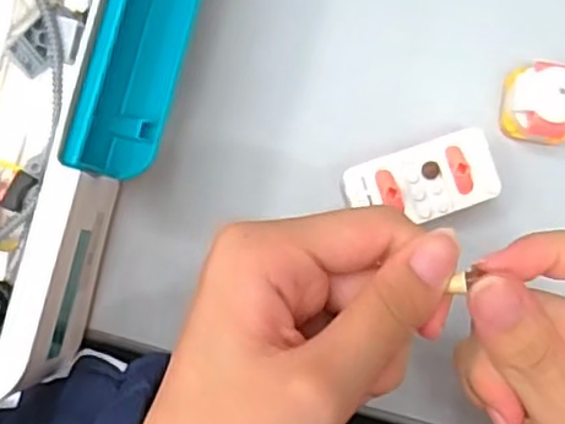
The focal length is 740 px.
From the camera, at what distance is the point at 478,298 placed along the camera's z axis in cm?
21.0

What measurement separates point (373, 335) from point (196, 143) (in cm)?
15.7

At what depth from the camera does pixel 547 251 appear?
0.705 ft

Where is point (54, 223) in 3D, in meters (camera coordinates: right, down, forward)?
(-0.072, 0.005, 0.254)

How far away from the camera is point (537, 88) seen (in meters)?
0.313

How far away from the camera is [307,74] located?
339mm

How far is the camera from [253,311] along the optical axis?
20.4 centimetres

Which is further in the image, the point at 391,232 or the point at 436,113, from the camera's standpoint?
the point at 436,113

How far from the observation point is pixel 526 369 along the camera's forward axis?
21.1 centimetres

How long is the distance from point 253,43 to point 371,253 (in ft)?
0.494

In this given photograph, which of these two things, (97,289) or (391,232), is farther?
(97,289)

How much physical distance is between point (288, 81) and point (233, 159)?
43 mm

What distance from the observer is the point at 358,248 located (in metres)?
0.216

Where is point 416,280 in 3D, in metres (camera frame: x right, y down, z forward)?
(0.040, 0.020, 0.211)

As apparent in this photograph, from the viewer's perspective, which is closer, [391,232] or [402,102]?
[391,232]

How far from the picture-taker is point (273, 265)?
0.681ft

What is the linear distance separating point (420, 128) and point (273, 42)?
0.075m

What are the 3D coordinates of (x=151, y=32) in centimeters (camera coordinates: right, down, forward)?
(-4.3, -6.1, 27.3)

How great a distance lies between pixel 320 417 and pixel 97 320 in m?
0.159

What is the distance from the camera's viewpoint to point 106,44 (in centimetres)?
26.4

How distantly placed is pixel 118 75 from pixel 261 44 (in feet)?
0.289
